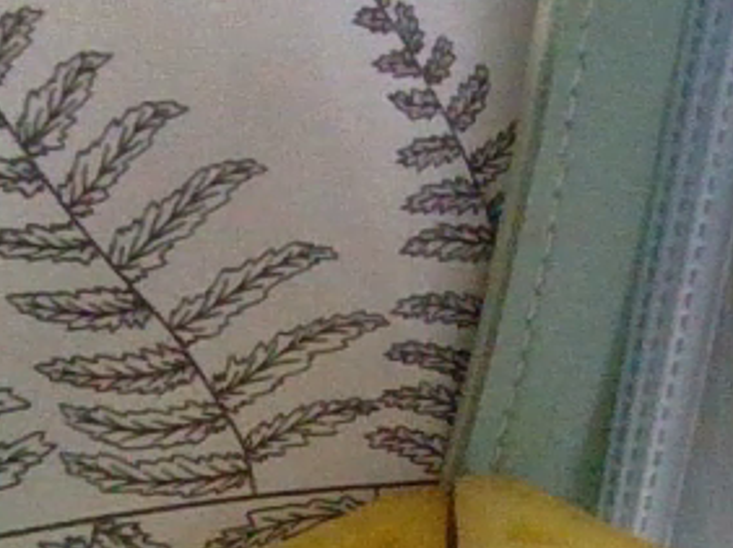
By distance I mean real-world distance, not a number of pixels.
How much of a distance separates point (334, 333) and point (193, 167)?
19 millimetres

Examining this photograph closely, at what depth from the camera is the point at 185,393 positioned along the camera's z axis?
0.283ft

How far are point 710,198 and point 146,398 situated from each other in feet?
0.17

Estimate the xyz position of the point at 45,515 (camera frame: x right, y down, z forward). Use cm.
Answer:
(-2.5, 1.9, 8.4)

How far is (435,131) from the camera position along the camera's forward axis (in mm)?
88

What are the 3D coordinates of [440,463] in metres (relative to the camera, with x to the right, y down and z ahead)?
(0.007, 0.017, 0.097)

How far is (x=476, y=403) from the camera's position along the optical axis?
95mm

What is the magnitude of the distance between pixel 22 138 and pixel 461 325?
0.04 metres

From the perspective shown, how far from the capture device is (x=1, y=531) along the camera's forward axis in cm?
8.3

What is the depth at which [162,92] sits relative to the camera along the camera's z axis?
79 millimetres

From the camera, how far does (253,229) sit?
0.278 feet

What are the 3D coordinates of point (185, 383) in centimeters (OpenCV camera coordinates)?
(-1.5, 0.9, 8.6)

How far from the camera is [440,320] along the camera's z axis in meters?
0.09

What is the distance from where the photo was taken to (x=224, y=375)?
0.285ft

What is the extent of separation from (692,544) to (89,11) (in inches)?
2.89

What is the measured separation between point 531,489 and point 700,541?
21mm

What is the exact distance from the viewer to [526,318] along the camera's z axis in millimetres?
93
